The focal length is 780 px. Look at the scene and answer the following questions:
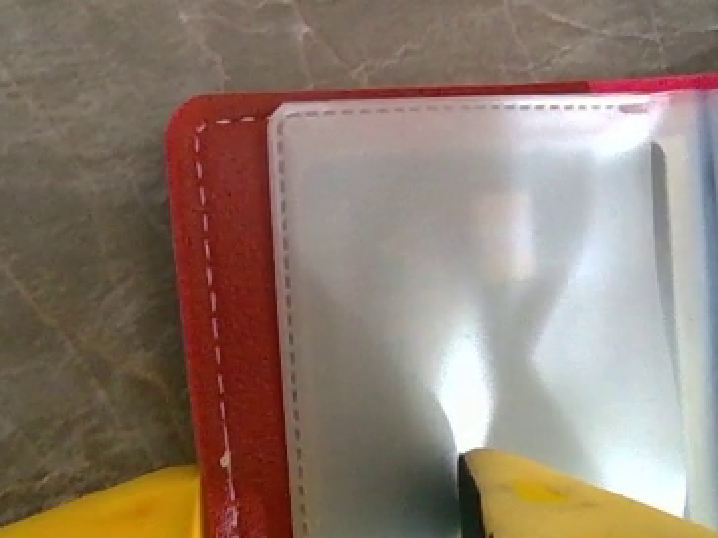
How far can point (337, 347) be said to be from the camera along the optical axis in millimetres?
89

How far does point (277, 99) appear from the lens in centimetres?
8.7

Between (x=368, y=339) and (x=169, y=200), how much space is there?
0.029m

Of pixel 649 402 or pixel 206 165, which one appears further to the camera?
pixel 649 402

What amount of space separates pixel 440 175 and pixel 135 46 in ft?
0.130

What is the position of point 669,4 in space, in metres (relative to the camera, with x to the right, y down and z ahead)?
(0.046, -0.039, 0.113)

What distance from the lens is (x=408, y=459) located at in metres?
0.094

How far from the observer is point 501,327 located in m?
0.097

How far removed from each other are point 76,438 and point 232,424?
0.020 metres

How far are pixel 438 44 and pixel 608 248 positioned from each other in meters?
0.035

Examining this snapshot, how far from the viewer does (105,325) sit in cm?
9.1

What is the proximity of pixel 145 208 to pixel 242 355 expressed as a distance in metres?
0.022

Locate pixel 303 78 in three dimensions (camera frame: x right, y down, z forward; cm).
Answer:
(-0.7, -2.4, 9.7)

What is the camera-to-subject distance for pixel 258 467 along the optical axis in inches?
3.45

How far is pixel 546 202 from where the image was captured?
0.098 meters

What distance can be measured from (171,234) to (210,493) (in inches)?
1.18

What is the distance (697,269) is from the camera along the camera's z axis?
0.108 meters

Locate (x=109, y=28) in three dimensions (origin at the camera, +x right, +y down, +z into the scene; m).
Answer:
(-0.030, -0.029, 0.090)

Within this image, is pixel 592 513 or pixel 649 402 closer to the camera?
pixel 592 513

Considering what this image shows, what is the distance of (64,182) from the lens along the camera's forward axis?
8.9 cm
